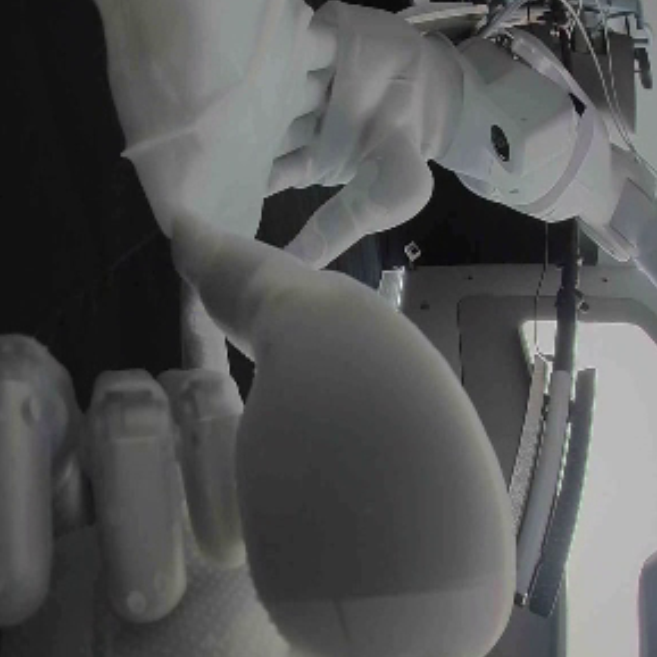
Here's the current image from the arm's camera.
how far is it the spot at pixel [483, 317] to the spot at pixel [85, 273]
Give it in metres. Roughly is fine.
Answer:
Roughly 2.67 metres in a straight line.
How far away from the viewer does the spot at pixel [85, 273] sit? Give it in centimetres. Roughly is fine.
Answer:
Maybe 42 centimetres.
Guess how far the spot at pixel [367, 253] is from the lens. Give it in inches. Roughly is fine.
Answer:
It's about 104 inches away.
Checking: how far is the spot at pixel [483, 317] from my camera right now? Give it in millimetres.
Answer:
Roughly 2453 millimetres from the viewpoint.
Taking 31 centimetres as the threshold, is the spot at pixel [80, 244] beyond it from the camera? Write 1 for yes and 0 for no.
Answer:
1
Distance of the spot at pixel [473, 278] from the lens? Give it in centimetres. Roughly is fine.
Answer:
It's about 284 centimetres away.
